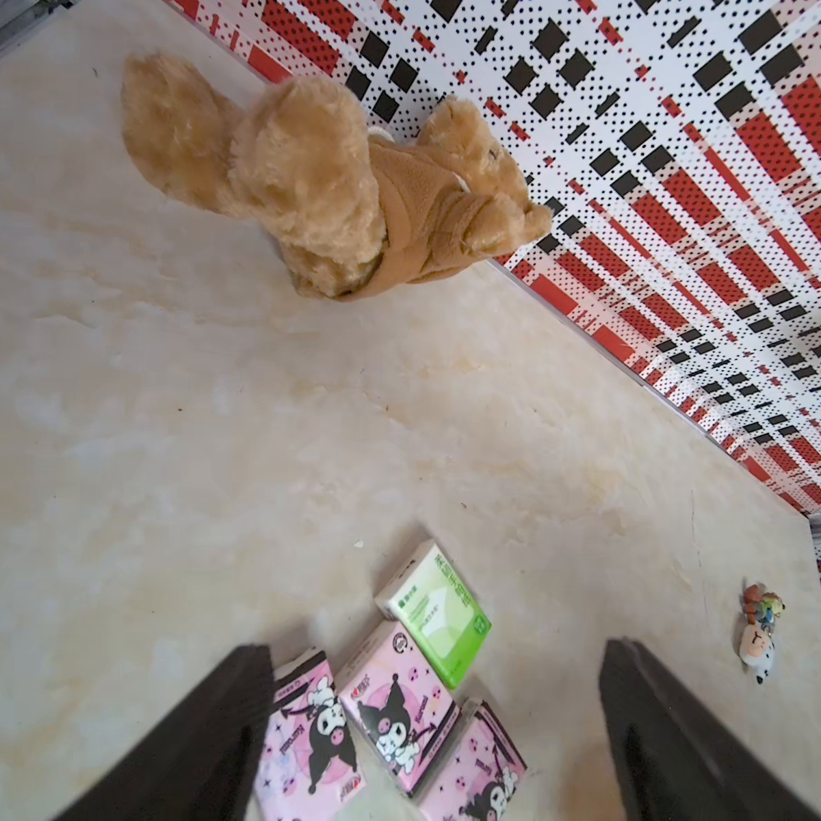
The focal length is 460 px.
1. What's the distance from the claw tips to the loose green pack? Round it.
about 23 cm
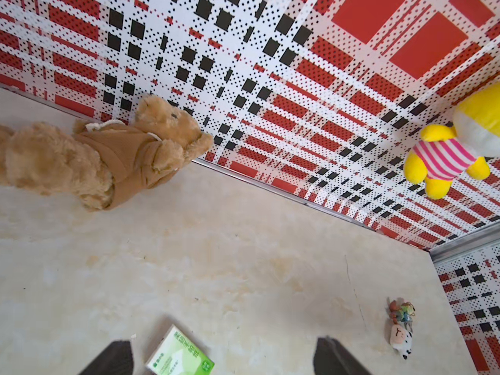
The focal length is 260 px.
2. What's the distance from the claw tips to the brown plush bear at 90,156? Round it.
about 28 cm
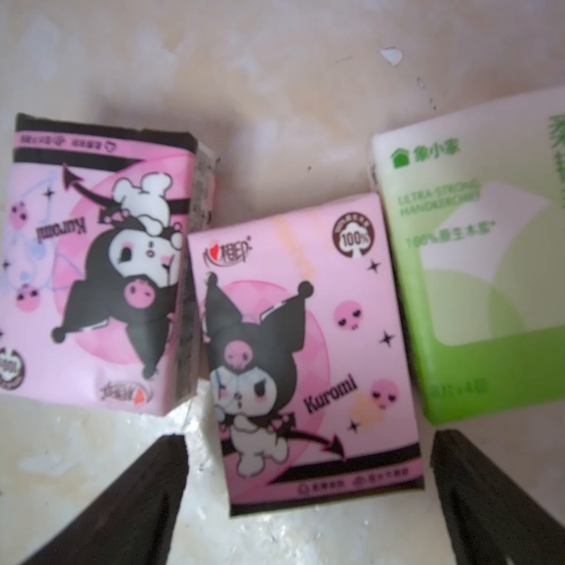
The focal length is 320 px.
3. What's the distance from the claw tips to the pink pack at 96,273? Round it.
about 8 cm
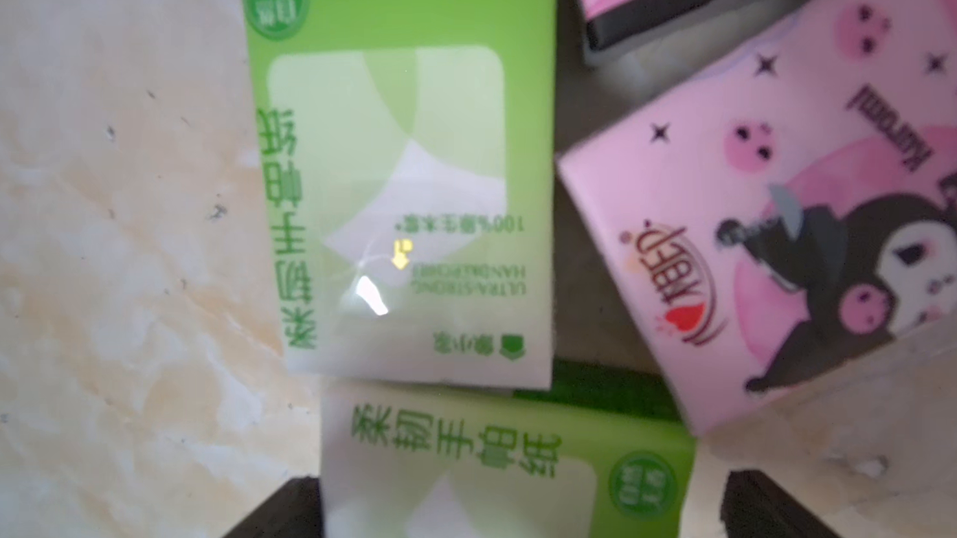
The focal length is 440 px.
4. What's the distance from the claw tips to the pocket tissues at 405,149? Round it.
about 7 cm
